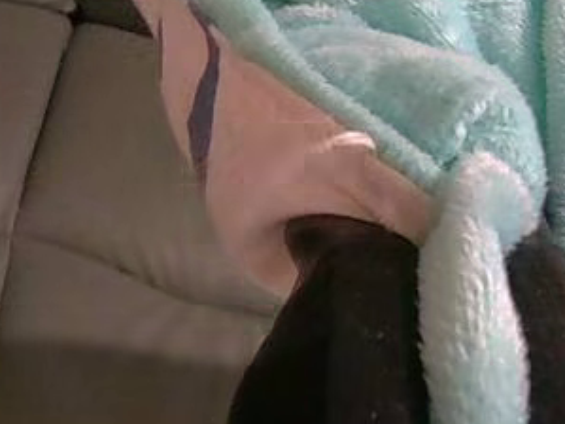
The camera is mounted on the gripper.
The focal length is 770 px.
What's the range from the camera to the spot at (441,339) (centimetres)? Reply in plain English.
Looking through the camera, the spot at (441,339) is about 6.1 centimetres away.
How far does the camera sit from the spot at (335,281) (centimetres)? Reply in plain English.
The depth of the spot at (335,281) is 6.8 centimetres.
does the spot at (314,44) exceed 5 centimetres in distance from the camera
yes
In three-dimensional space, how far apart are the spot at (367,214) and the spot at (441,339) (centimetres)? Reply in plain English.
Measured point to point, the spot at (367,214) and the spot at (441,339) are 2.3 centimetres apart.
